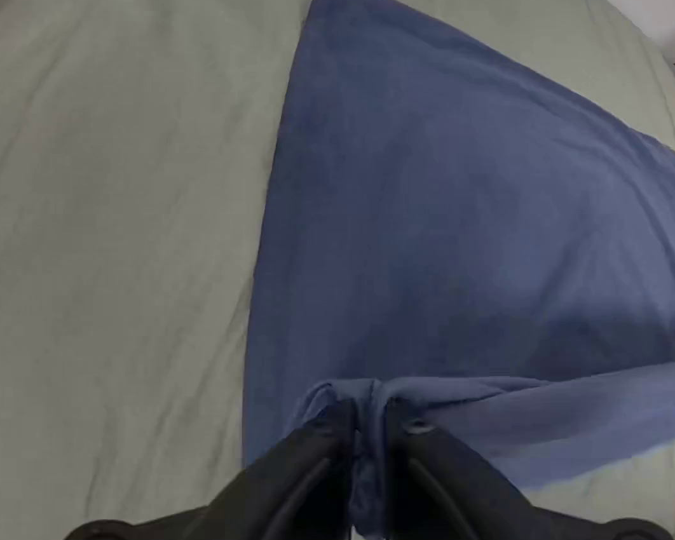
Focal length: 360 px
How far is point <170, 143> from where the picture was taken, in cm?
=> 18.4 centimeters
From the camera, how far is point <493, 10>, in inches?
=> 12.3 inches
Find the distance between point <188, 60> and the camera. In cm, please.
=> 20.0 centimeters
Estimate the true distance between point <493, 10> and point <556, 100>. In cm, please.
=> 13.3 centimeters
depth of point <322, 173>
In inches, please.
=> 8.1 inches
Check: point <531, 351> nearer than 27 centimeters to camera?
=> yep
